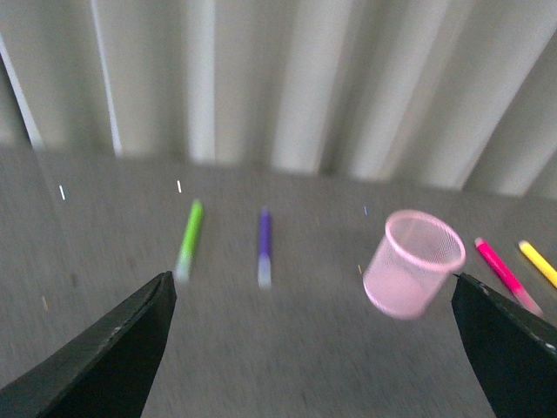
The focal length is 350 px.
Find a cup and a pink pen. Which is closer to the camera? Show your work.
Cup: pixel (420, 248), depth ≈ 43.7 cm
Pink pen: pixel (515, 286), depth ≈ 48.6 cm
Compare the depths: 43.7 < 48.6
Answer: cup
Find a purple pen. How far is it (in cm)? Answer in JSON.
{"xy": [264, 272], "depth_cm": 44.5}
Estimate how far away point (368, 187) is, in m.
0.655
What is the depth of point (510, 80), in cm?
53.4
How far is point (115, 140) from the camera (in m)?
0.595
